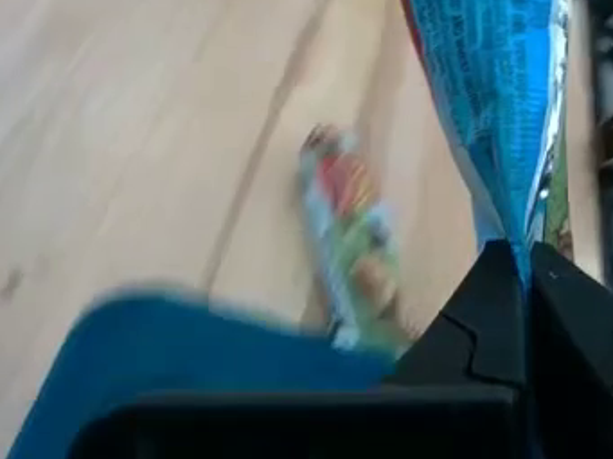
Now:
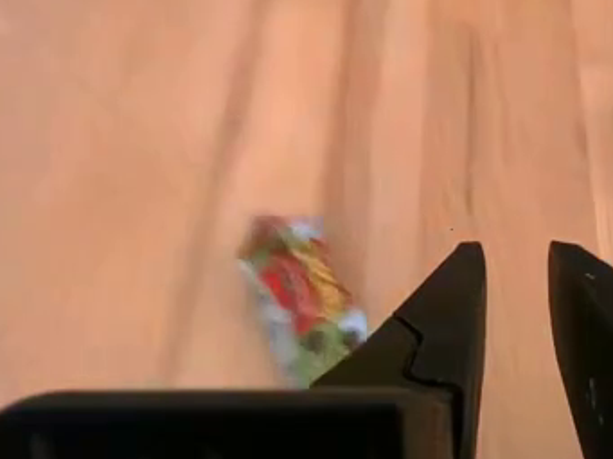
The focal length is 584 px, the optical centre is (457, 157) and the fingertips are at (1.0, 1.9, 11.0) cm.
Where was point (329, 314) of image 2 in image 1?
[358, 202]
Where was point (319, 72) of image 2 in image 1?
[360, 55]
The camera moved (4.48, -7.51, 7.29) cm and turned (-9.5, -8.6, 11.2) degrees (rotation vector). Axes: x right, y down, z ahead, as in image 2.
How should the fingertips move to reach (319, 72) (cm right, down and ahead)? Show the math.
Same point in image 1: (360, 55)
Lens distortion: small
Without the rotation = (360, 55) rotated by (9.5, 8.6, -11.2) degrees = (418, -33)
Disparity in y = -33 - 72 = -105 px
Pixels from centre = -33 - 157 = -190 px
Depth = (focal length × move down - pixels from centre × move ahead) / disparity = (584 × (-7.51) - (-190) × 7.29) / (-105) = (-4385.84 - (-1385.1)) / (-105) = -3000.74 / (-105) = 28.6 cm
Right of the camera = (x - centre x) × depth / focal length = (319 - 457) × 28.6 / 584 = -6.8 cm
Down from the camera = (y - centre y) × depth / focal length = (72 - 157) × 28.6 / 584 = -4.2 cm
Offset = (right, down, depth) - fingertips = (-6.8, -4.2, 28.6) - (1.0, 1.9, 11.0) = (-7.8, -6.1, 17.6) cm
If I closed now, would that point be between the fingertips? no
